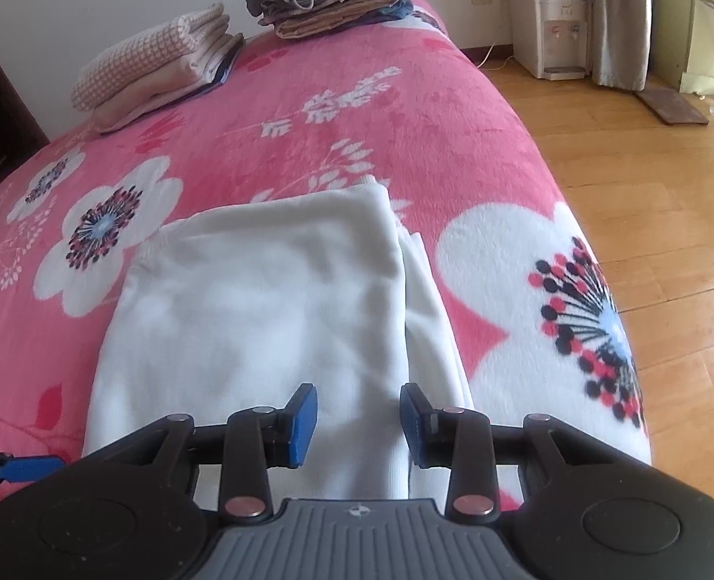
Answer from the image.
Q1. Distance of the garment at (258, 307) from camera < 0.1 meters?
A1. No.

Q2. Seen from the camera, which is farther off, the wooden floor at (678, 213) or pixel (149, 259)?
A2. The wooden floor at (678, 213).

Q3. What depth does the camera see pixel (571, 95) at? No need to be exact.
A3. ~1.12 meters.

